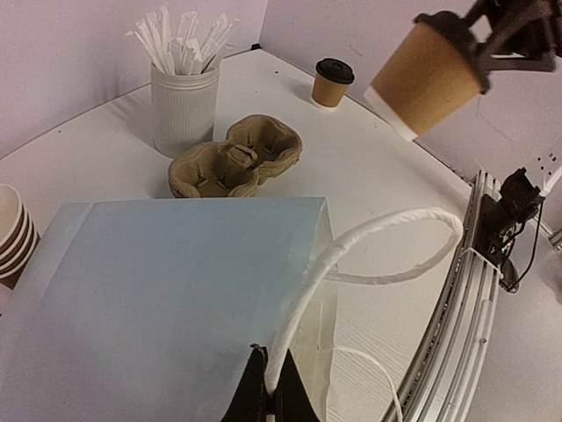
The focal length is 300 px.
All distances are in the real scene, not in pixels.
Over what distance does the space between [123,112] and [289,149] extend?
0.34 meters

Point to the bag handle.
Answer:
(386, 233)

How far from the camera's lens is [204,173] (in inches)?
16.33

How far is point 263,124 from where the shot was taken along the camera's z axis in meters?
0.48

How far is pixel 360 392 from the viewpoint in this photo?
0.994ft

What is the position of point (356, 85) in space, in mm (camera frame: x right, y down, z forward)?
(226, -322, 737)

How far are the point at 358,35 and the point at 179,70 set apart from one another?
1.715 ft

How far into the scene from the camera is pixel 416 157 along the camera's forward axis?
629 millimetres

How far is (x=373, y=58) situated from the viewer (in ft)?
2.19

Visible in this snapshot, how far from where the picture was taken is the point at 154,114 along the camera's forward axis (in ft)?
1.38

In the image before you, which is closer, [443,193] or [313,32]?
[443,193]

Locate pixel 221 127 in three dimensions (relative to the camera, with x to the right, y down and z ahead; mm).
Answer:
(-95, -147, 539)

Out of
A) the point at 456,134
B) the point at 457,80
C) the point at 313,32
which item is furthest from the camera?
the point at 313,32

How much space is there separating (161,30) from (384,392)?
582 mm

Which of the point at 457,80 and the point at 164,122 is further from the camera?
the point at 164,122

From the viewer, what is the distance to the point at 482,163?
2.065 ft

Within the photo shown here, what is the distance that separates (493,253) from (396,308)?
0.28 m

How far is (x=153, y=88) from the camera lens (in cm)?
38.3

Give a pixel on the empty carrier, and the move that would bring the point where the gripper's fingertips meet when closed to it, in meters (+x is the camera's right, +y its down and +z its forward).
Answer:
(234, 158), offset (-0.052, -0.117, 0.310)
